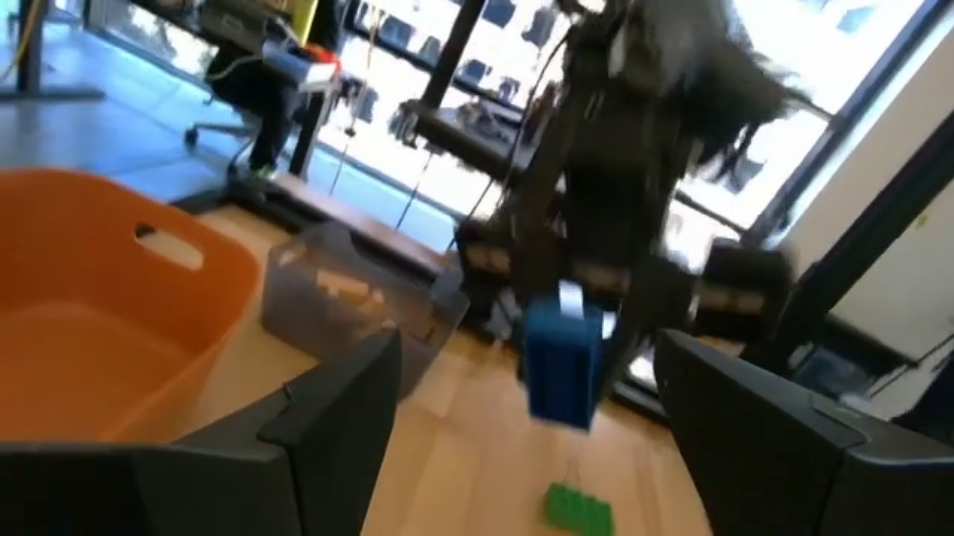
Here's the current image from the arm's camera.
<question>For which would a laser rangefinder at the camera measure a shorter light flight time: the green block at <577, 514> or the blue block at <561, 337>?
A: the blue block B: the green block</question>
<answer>A</answer>
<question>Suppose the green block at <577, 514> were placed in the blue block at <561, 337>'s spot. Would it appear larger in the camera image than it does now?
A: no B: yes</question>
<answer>B</answer>
